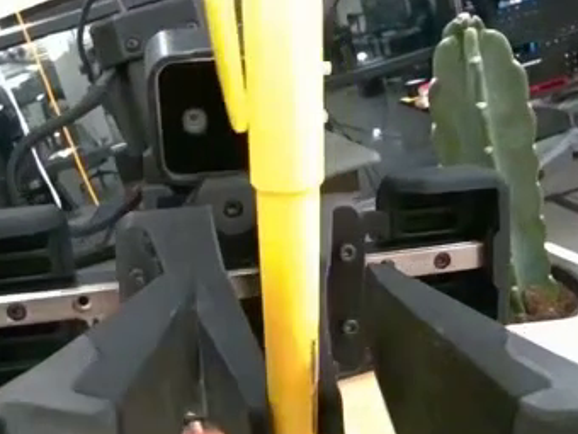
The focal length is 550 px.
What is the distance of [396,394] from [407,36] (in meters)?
3.76

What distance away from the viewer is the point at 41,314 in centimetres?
17.6

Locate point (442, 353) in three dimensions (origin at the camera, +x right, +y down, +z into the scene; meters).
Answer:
(0.021, 0.018, 0.078)

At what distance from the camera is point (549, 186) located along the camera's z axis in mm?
3310

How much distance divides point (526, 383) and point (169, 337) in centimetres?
4.5

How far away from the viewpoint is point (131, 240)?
0.16 metres

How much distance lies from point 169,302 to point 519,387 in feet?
0.16

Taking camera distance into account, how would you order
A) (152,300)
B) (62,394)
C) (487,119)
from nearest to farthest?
(62,394) → (152,300) → (487,119)

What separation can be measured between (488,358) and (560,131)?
3.83 m

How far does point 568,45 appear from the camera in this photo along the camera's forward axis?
7.035 feet

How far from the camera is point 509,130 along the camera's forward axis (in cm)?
38.8

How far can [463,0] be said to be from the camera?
350.7 cm

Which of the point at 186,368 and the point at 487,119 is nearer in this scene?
the point at 186,368

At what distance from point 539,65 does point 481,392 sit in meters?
2.34

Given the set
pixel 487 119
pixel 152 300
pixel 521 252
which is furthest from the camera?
pixel 521 252

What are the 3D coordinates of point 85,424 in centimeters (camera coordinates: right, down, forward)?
(-1.8, 1.8, 4.7)

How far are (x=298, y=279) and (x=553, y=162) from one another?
3735mm

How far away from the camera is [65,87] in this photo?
3361 mm

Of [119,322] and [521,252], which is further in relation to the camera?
[521,252]

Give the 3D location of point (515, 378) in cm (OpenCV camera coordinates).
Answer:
(2.6, 1.8, 6.6)

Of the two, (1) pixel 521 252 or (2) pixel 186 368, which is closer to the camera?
(2) pixel 186 368

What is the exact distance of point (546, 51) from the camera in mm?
2132

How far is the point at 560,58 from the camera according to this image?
7.066ft
